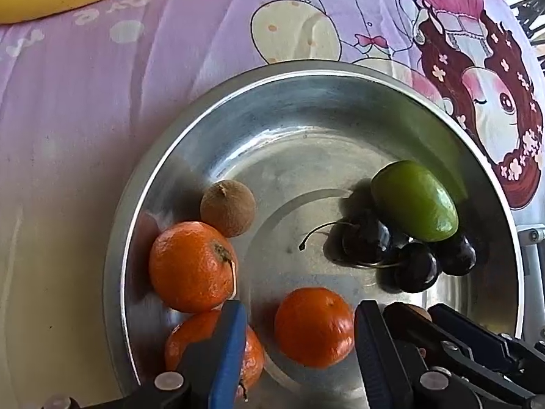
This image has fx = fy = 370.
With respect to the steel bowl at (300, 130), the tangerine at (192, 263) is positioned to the left in the frame.
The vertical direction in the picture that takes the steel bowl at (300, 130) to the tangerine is down.
